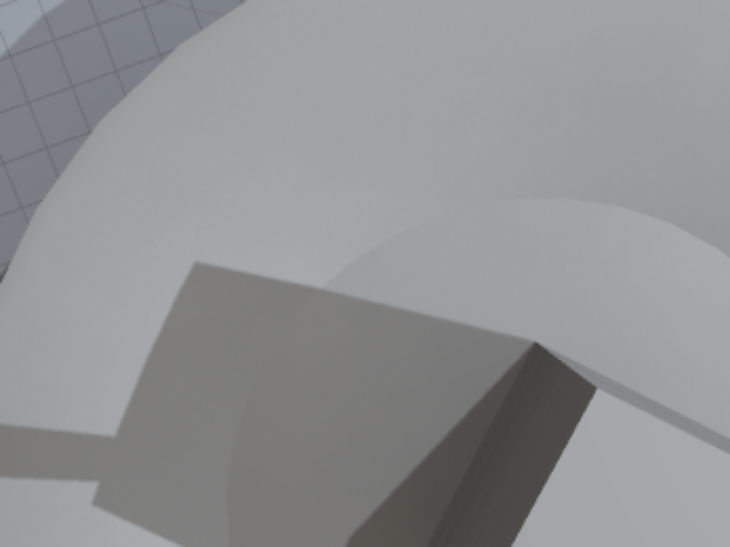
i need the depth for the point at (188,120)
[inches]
I'd say 6.0 inches.
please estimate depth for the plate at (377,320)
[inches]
Looks like 6.5 inches.
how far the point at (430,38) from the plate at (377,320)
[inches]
Around 2.1 inches, point to point.
